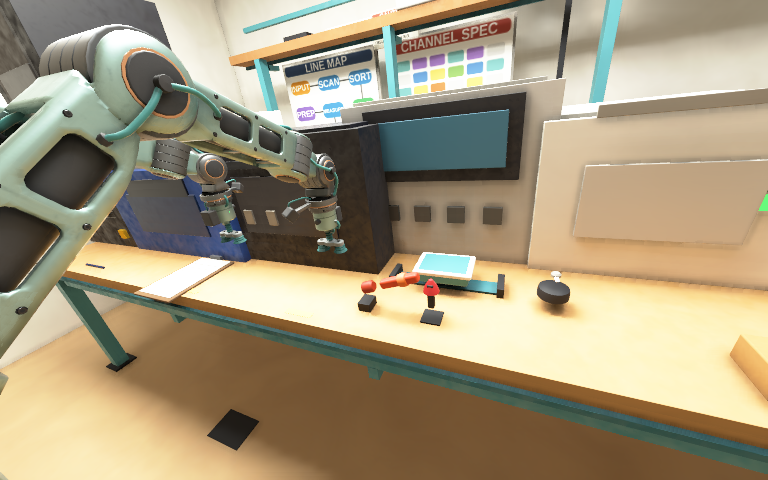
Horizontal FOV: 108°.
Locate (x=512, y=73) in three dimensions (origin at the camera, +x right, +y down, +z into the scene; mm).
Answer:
(1019, -1320, 2216)

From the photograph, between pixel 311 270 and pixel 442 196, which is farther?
pixel 311 270

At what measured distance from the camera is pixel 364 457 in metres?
1.185

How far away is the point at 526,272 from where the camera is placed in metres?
0.925

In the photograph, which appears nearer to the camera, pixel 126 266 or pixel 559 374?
pixel 559 374

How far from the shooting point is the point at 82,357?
195.6 cm

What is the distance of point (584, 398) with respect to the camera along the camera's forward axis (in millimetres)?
562

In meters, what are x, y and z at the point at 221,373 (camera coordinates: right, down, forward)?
(-0.980, 0.805, 1.685)

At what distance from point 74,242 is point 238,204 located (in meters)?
0.988

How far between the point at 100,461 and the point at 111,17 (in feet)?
6.994

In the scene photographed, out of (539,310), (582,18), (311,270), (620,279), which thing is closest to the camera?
(539,310)

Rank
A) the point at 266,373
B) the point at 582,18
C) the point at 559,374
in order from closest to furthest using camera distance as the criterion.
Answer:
the point at 559,374 → the point at 266,373 → the point at 582,18

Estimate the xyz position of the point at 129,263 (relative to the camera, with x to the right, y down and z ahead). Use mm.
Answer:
(-1256, 116, 1380)

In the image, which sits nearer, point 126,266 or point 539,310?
point 539,310

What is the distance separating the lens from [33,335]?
6.792 ft

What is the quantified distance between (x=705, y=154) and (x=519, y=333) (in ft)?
1.997

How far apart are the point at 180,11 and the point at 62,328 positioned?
3113mm

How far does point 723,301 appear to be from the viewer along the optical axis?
71.2 cm

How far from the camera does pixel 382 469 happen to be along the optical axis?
3.734 feet

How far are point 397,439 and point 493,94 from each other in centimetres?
139.0

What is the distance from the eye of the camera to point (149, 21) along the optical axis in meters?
1.529

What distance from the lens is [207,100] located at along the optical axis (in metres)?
0.310

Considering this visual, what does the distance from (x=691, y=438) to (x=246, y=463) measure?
1.488 m
